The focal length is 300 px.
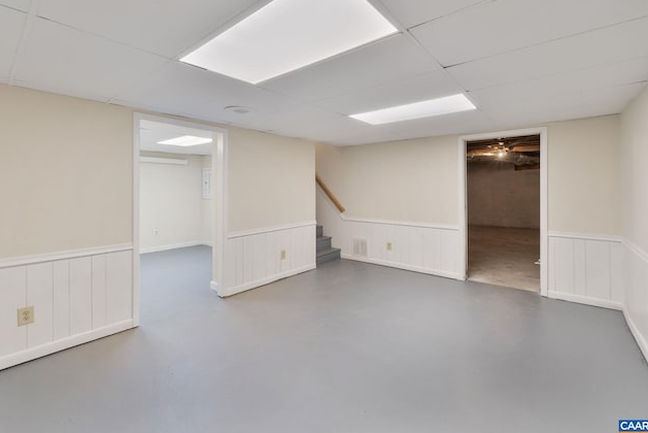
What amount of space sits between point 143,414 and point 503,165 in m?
11.6

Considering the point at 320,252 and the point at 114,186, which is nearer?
the point at 114,186

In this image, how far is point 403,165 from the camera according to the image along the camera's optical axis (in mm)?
4871

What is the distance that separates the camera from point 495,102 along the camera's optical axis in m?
2.75

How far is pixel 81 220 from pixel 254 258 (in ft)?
6.28

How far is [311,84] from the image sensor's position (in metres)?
2.24

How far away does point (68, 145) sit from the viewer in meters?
2.47

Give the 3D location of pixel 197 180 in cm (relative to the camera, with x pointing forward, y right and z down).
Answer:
(696, -291, -82)

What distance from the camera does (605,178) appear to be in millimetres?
3246

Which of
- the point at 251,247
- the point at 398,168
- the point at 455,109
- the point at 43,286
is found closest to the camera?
the point at 43,286

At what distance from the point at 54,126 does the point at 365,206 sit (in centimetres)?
420

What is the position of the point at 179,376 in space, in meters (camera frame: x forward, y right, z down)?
(2.09, -1.00, 1.11)

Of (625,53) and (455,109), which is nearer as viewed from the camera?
(625,53)

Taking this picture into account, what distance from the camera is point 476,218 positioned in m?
11.0

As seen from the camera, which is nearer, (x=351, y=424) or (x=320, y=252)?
(x=351, y=424)

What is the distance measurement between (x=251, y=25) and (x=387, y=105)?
5.26ft

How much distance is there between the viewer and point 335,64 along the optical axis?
1897 millimetres

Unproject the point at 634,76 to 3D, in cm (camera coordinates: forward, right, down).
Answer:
(210, 215, -97)

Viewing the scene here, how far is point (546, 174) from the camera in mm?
3589

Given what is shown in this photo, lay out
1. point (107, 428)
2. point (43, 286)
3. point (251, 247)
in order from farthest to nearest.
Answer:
point (251, 247) > point (43, 286) > point (107, 428)

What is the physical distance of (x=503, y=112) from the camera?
3.11 meters

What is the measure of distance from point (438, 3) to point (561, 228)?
11.2 feet

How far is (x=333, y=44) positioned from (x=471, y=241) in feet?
23.7
